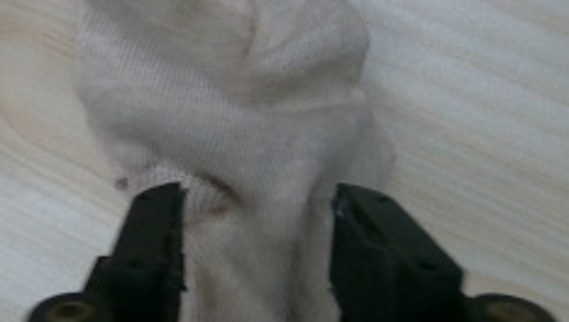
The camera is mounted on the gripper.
I wonder if the surface at column 399, row 315 is further away from the camera than the sock located at column 233, row 59.
Answer: no
What's the range from the camera to the surface at column 426, row 264 (inches)? A rough figure will do. Don't use digits.
Answer: three inches
depth of the surface at column 140, row 76
Give it in inches. A rough figure will do. Don't use digits.
Answer: five inches
How far back from the lens is the surface at column 538, row 296 (inches)? A rough figure will do. Don't use digits.
Answer: six inches
Given the surface at column 431, row 186 and the surface at column 352, row 211, return the one closer to the camera.
Answer: the surface at column 352, row 211
